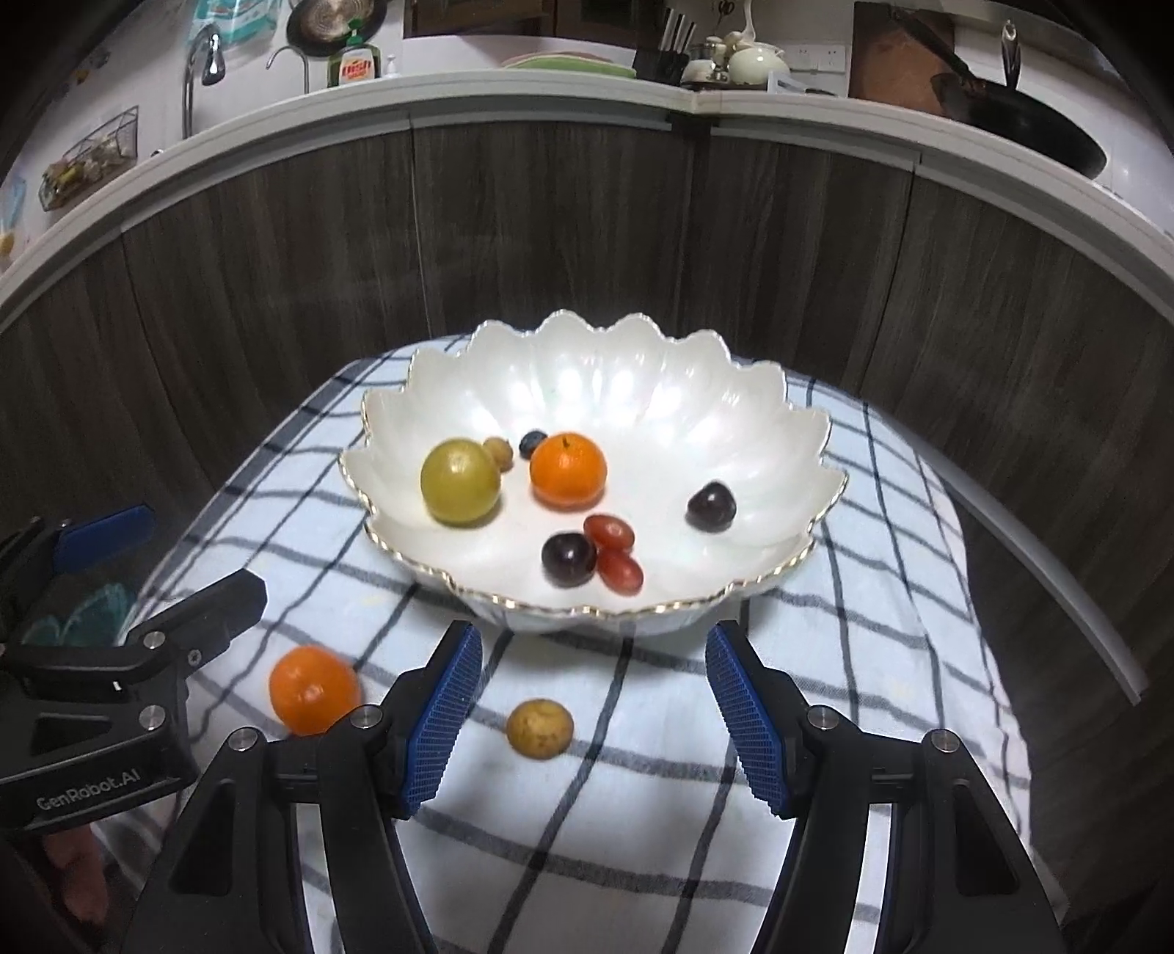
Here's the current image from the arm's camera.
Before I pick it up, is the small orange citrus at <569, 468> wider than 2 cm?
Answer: Yep.
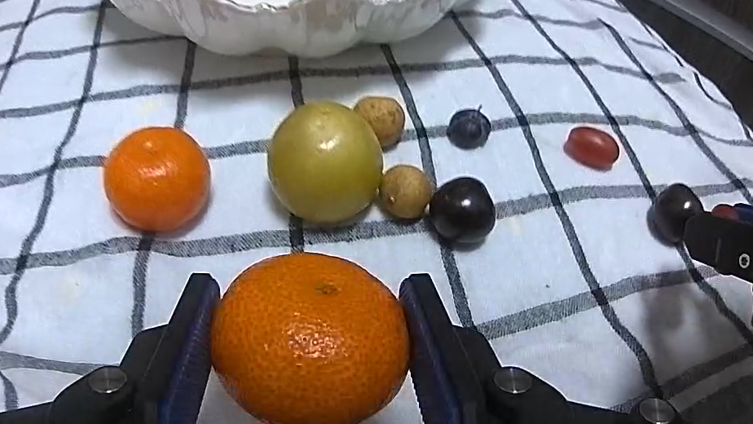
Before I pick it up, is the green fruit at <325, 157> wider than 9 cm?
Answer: Nope.
